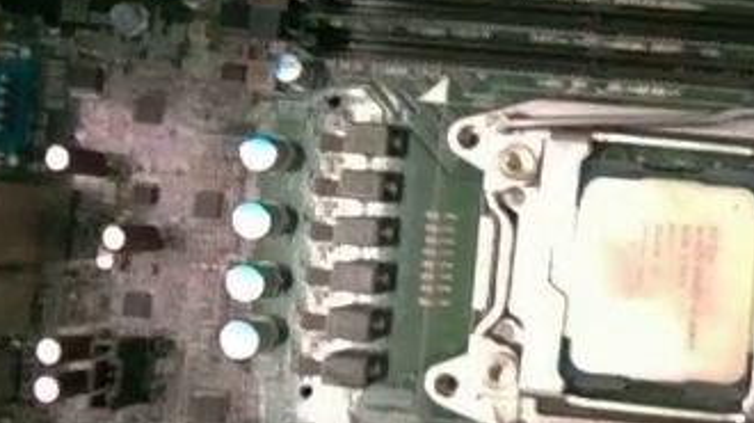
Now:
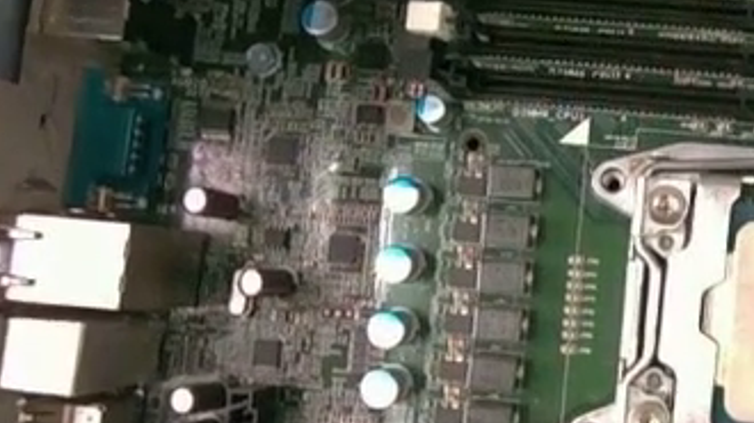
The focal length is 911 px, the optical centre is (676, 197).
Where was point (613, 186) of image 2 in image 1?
[471, 142]
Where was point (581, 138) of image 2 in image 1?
[440, 96]
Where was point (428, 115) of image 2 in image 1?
[285, 74]
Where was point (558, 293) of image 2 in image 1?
[417, 247]
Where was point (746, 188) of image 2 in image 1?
[597, 145]
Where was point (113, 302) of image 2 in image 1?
out of view
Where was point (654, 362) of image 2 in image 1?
[506, 313]
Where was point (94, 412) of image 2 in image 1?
out of view
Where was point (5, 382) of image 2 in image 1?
out of view
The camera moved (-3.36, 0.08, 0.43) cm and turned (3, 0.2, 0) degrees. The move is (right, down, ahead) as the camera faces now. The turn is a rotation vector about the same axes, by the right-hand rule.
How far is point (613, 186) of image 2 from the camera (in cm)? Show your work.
Match in image 1: (471, 142)
Lens distortion: small
Corrected for the turn = (471, 142) rotated by (-3, -0.2, 0) degrees = (468, 190)
Parallax in x = 468 - 613 = -145 px
Pixels from centre = 468 - 676 = -208 px
Depth = (focal length * move right - pixels from centre * move ahead) / parallax = (911 * (-3.36) - (-208) * 0.43) / (-145) = (-3060.96 - (-89.44)) / (-145) = -2971.52 / (-145) = 20.5 cm
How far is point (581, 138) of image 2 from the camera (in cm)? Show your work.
Match in image 1: (440, 96)
Lens distortion: small
Corrected for the turn = (440, 96) rotated by (-3, -0.2, 0) degrees = (438, 144)
Parallax in x = 438 - 581 = -143 px
Pixels from centre = 438 - 676 = -238 px
Depth = (focal length * move right - pixels from centre * move ahead) / parallax = (911 * (-3.36) - (-238) * 0.43) / (-143) = (-3060.96 - (-102.34)) / (-143) = -2958.62 / (-143) = 20.7 cm
